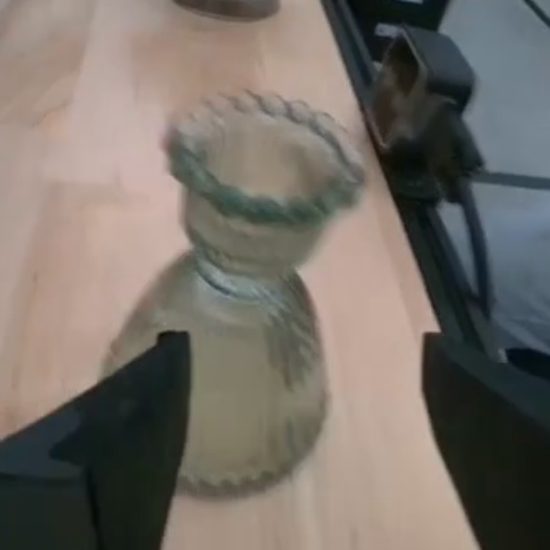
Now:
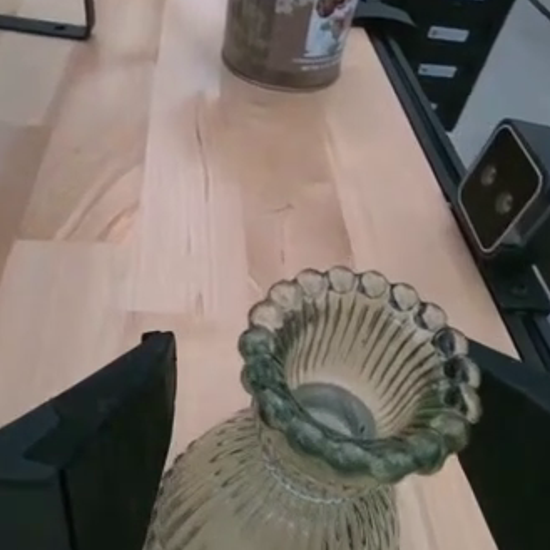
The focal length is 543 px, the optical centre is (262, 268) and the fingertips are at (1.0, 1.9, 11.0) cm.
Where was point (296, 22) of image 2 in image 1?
out of view
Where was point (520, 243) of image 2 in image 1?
[412, 137]
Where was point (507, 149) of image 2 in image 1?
[402, 54]
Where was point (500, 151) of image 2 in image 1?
[397, 56]
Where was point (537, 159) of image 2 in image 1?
[421, 55]
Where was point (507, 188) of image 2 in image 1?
[400, 87]
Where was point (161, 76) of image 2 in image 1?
[107, 1]
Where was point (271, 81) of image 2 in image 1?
[211, 10]
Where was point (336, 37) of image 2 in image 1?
out of view
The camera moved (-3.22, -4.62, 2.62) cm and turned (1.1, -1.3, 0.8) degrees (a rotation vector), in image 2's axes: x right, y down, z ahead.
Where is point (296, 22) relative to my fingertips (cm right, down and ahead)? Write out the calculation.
Match in image 1: out of view, so can't triangulate
Depth by eye ≈ 29.5 cm
Right of the camera = (x - centre x) × depth / focal length = (296 - 262) × 29.5 / 543 = 1.8 cm
Down from the camera = (y - centre y) × depth / focal length = (22 - 268) × 29.5 / 543 = -13.4 cm
Offset = (right, down, depth) - fingertips = (1.8, -13.4, 29.5) - (1.0, 1.9, 11.0) = (0.8, -15.3, 18.5) cm
Is that point where the fingertips would close? no
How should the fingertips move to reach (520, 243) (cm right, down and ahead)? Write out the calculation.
Match in image 1: (412, 137)
Lens distortion: small
Corrected for the turn = (412, 137) rotated by (-1.1, 1.3, -0.8) degrees = (423, 145)
Shift in y = 145 - 243 = -98 px
Pixels from centre = 145 - 268 = -123 px
Depth = (focal length × move down - pixels from centre × move ahead) / shift = (543 × (-4.62) - (-123) × 2.62) / (-98) = (-2508.66 - (-322.26)) / (-98) = -2186.4 / (-98) = 22.3 cm
Right of the camera = (x - centre x) × depth / focal length = (520 - 262) × 22.3 / 543 = 10.6 cm
Down from the camera = (y - centre y) × depth / focal length = (243 - 268) × 22.3 / 543 = -1.0 cm
Offset = (right, down, depth) - fingertips = (10.6, -1.0, 22.3) - (1.0, 1.9, 11.0) = (9.6, -2.9, 11.3) cm
Is that point where the fingertips would close? no
